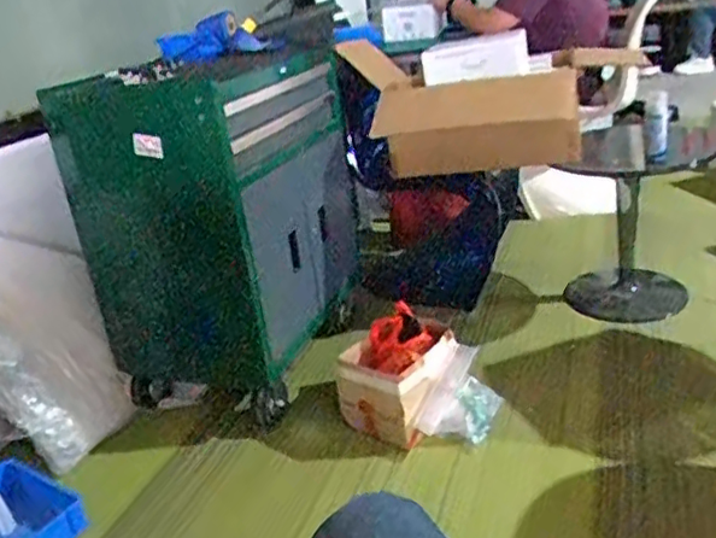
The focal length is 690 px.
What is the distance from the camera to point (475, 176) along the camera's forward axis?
2.18 metres

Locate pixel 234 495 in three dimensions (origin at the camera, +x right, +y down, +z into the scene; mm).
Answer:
(-279, 510, 1558)

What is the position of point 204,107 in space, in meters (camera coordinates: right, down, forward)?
(-0.308, -0.323, 1.384)

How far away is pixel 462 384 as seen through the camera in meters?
1.64

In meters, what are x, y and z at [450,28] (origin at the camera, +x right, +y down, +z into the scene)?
(0.310, -0.809, 2.322)

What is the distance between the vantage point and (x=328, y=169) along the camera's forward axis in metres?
2.04

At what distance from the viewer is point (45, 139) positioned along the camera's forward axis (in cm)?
162.3

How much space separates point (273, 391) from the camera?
173.3 cm

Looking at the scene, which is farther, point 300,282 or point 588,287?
point 588,287

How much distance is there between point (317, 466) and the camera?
157.6cm

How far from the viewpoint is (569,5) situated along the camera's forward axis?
7.299ft

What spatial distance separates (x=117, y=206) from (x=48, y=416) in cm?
52.9

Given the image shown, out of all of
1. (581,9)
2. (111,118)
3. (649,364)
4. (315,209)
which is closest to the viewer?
(111,118)

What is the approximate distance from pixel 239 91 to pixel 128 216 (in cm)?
57.4

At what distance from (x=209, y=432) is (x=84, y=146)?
2.587 ft

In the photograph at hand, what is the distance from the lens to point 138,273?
5.580 ft

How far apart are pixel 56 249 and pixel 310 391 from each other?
0.74 metres

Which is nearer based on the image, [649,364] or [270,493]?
[270,493]

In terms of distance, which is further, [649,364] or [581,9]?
[581,9]

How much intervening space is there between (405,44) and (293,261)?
1.15 m

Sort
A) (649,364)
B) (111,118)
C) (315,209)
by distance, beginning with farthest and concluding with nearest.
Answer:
(315,209) → (649,364) → (111,118)

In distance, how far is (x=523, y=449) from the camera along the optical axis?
1.56m

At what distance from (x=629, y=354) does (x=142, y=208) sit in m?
1.28
